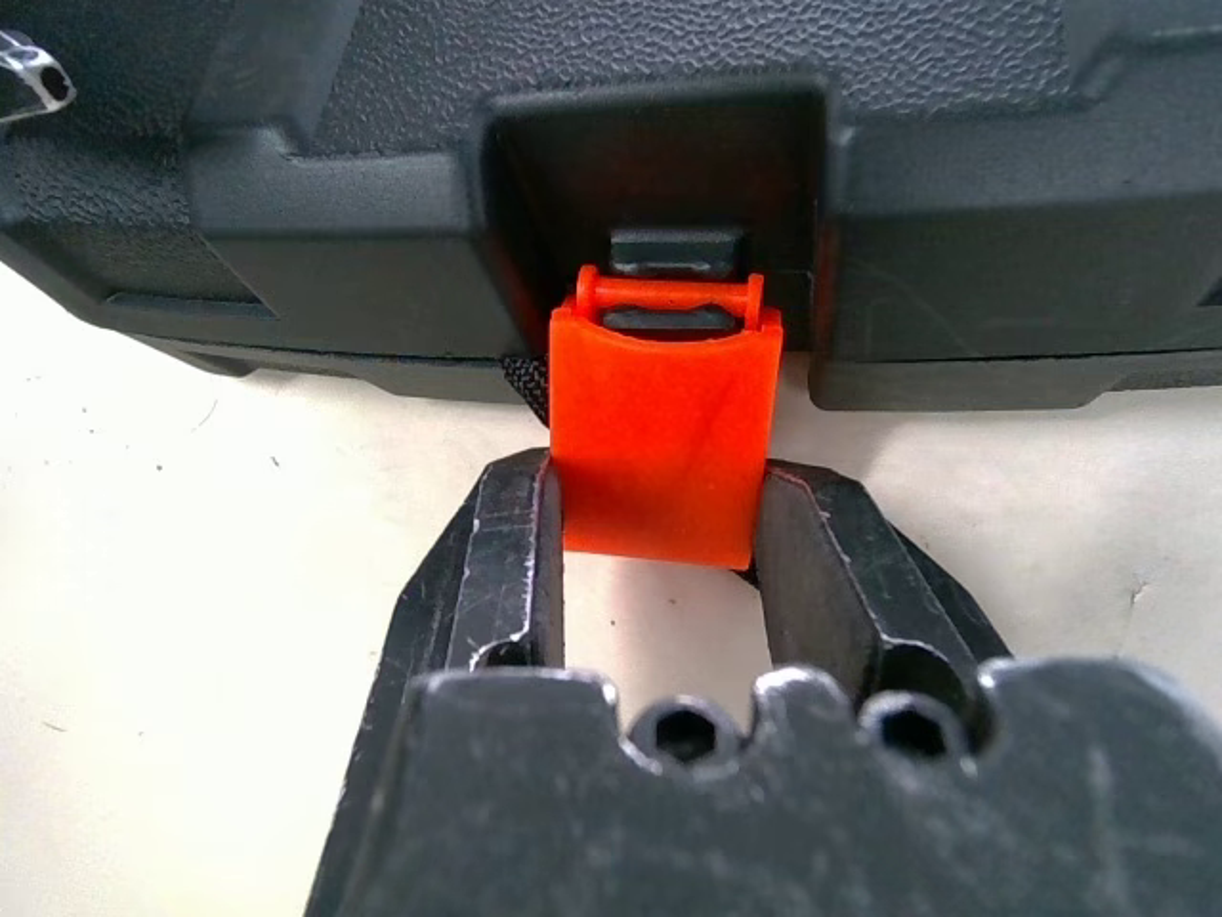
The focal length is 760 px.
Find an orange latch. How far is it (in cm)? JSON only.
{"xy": [661, 436], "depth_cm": 9.7}
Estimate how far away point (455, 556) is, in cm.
7.6
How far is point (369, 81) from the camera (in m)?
0.08
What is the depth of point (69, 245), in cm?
10.3
